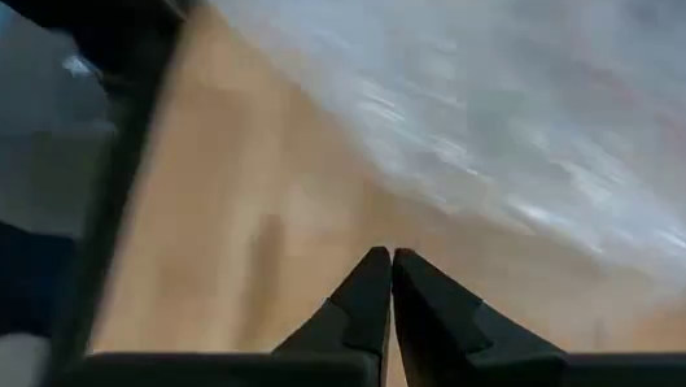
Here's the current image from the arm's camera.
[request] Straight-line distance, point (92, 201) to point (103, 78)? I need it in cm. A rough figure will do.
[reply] 5
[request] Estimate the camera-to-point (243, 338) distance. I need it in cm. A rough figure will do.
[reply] 18
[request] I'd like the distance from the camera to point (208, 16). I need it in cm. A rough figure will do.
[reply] 20
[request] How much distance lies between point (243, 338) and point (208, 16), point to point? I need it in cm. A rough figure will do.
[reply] 15
